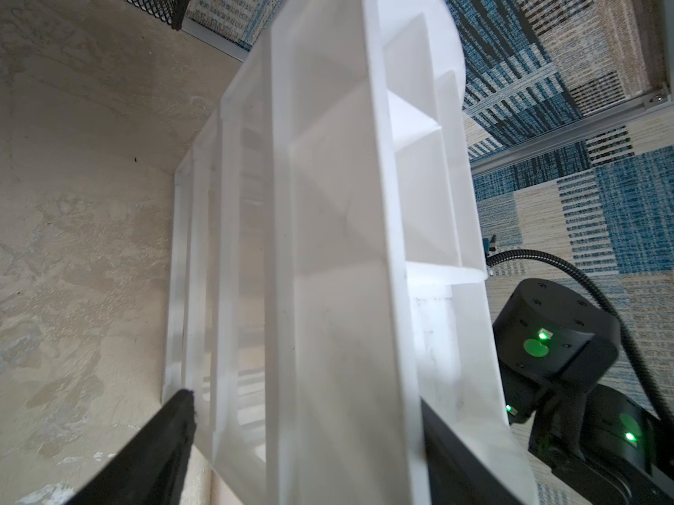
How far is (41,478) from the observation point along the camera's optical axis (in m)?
0.190

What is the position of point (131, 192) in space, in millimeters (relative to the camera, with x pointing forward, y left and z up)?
(258, 207, 56)

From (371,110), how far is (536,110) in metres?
0.724

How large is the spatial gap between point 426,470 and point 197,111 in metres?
0.374

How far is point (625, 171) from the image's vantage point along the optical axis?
64.4cm

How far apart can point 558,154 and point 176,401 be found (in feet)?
2.908

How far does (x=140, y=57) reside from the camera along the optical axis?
0.283 m

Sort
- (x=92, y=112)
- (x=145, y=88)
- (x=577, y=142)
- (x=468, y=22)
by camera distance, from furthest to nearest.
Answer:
1. (x=577, y=142)
2. (x=468, y=22)
3. (x=145, y=88)
4. (x=92, y=112)

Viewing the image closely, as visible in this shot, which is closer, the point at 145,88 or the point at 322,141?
the point at 322,141

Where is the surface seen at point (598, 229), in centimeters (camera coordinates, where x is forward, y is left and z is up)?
(67.0, -54.0, 4.7)

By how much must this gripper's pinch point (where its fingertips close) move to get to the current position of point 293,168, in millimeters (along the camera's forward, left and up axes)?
(11, 4, 78)

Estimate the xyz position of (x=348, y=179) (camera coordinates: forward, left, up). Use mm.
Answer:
(90, -3, 21)

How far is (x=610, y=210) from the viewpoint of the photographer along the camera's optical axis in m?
0.658

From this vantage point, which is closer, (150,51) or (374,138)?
(374,138)

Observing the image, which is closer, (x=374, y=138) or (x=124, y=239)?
(x=374, y=138)

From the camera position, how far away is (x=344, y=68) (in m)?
0.094

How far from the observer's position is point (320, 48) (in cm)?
10.2

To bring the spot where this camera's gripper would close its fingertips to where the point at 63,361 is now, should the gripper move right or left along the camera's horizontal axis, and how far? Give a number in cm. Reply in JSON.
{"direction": "left", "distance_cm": 21.3}

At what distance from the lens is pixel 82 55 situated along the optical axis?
0.806 feet

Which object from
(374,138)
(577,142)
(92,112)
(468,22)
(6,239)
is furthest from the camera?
(577,142)

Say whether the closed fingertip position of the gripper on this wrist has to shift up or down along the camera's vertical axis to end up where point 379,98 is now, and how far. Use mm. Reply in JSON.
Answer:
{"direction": "up", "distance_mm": 92}

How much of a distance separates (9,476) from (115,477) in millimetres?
252

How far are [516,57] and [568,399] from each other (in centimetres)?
48.7

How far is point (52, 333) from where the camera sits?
0.671ft

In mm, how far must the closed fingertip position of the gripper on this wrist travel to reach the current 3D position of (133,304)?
235

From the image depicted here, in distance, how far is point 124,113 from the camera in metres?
0.263

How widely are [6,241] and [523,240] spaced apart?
3.022 feet
